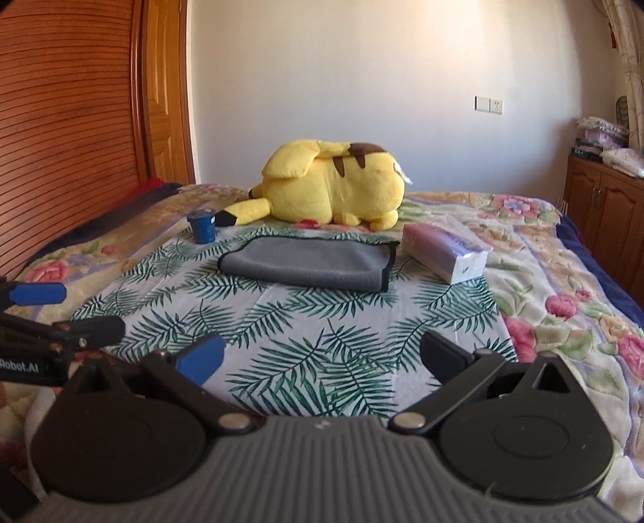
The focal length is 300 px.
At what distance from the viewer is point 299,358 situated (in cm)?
33.5

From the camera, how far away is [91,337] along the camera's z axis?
0.432 feet

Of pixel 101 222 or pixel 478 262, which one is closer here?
pixel 478 262

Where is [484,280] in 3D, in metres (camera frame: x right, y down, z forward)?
(0.290, 0.030, 0.483)

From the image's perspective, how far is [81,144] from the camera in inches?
25.03

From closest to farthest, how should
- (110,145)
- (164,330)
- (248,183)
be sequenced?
1. (164,330)
2. (110,145)
3. (248,183)

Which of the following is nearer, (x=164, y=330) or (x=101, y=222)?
(x=164, y=330)

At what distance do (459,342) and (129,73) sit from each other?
1242mm

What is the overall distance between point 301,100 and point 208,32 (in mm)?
906

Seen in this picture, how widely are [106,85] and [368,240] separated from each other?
992mm

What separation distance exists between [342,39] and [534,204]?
1.378 m

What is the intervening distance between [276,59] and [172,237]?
1444mm

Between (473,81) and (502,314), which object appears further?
(473,81)

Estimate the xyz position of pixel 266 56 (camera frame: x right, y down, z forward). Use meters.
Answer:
(-0.362, -1.307, 1.516)

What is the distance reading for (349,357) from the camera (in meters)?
0.336

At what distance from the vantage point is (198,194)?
3.254ft

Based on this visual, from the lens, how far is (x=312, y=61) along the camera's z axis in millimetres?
1483

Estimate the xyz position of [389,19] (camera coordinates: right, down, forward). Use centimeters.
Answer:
(37.7, -141.1, 125.2)

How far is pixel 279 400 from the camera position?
0.271m

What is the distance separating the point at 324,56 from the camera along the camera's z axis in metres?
1.451

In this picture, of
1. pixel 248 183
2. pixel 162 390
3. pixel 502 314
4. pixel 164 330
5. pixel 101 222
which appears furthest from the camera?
pixel 248 183

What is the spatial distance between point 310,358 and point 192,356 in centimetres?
25.0

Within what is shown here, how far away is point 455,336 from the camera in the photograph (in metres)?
0.359
